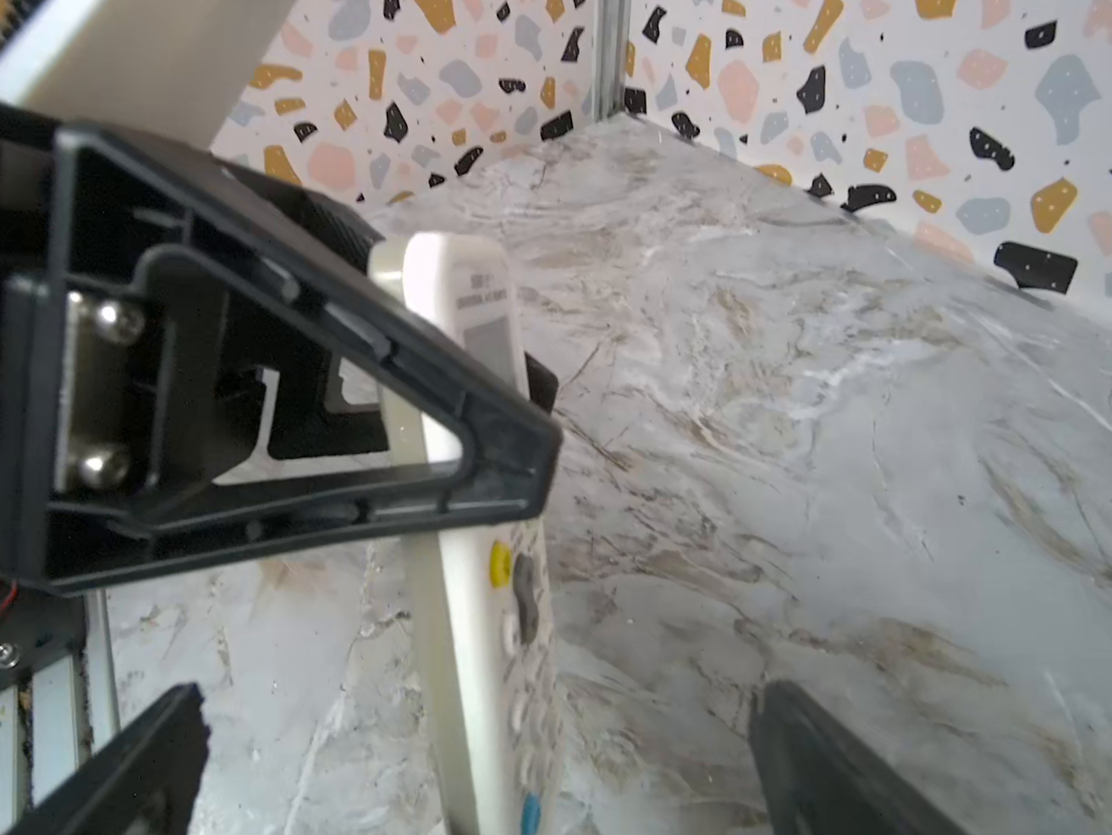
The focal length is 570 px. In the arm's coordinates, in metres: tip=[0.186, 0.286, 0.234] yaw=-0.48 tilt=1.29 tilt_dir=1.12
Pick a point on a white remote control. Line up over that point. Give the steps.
White remote control: pixel (475, 571)
Going straight down, the gripper lands at: (482, 743)
Gap right in the picture ≈ 0.001 m
Gap up in the picture ≈ 0.019 m
Picture right, in the arm's axes = (cos(yaw), sin(yaw)) = (cos(-0.48), sin(-0.48)) = (0.887, -0.462)
Picture up, in the arm's axes = (-sin(yaw), cos(yaw)) = (0.462, 0.887)
Move = gap right × picture right + gap up × picture up = 0.001 × (0.887, -0.462) + 0.019 × (0.462, 0.887) = (0.010, 0.016) m
Goal = tip + move = (0.186, 0.286) + (0.010, 0.016) = (0.196, 0.302) m
Distance to move = √(0.010² + 0.016²) = 0.019 m
Lined up before the move (within 0.02 m)? 0.019 < 0.02, so yes
